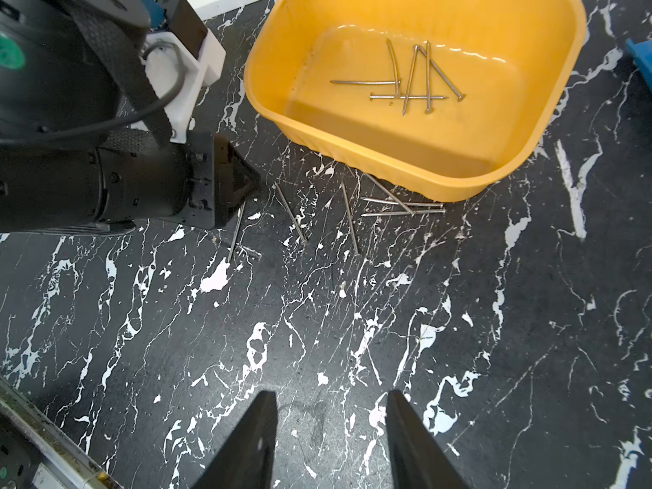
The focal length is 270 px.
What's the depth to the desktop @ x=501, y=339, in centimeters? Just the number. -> 21.4
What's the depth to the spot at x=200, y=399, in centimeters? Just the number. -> 27.4
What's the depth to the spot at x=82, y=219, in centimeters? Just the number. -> 16.1
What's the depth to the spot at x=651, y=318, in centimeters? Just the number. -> 19.2
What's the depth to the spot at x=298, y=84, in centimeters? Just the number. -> 30.9
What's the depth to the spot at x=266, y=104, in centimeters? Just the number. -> 26.8
